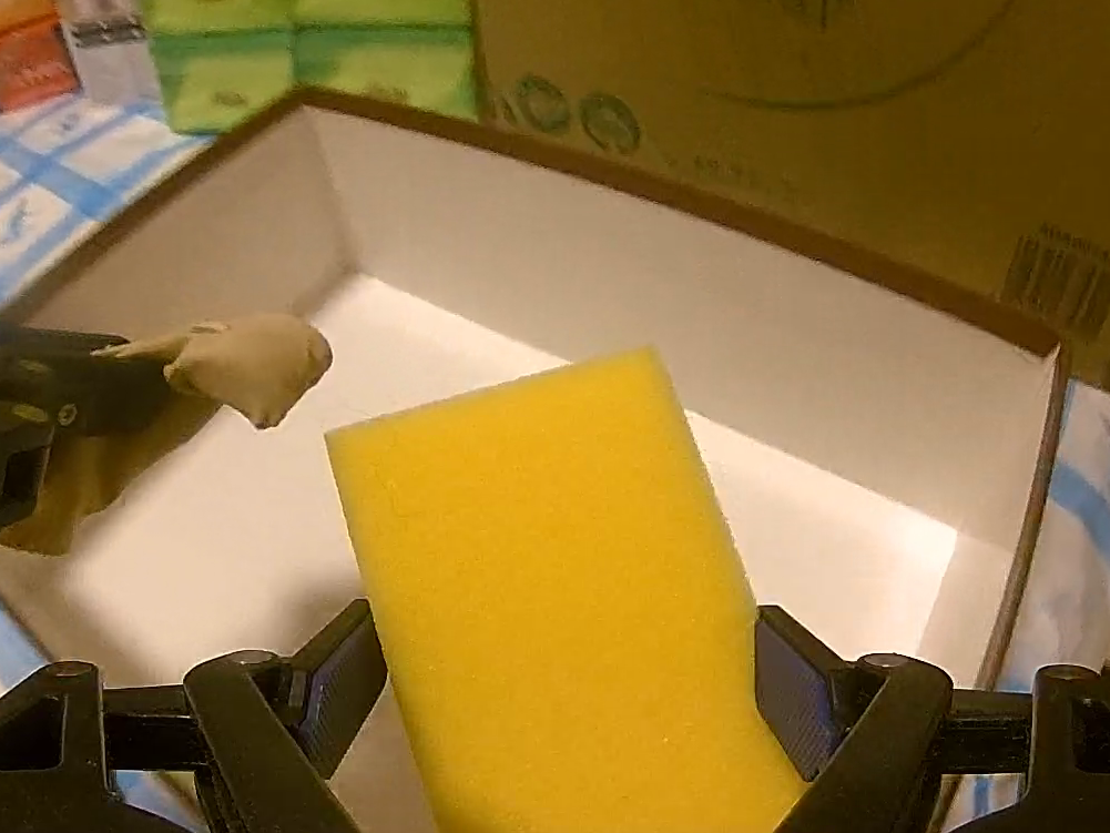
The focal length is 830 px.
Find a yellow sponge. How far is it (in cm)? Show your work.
Location: (541, 537)
Edge pixels: (395, 689), (749, 592)
Span in pixels = √((749 − 395)² + (689 − 592)²) = 367 px
True span ≈ 6.1 cm
Distance = focal length × true span / span in pixels = 830 × 6.1 / 367 = 13.8 cm
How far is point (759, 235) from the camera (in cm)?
27.7
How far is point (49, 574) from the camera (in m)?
0.324
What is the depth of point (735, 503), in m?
0.336
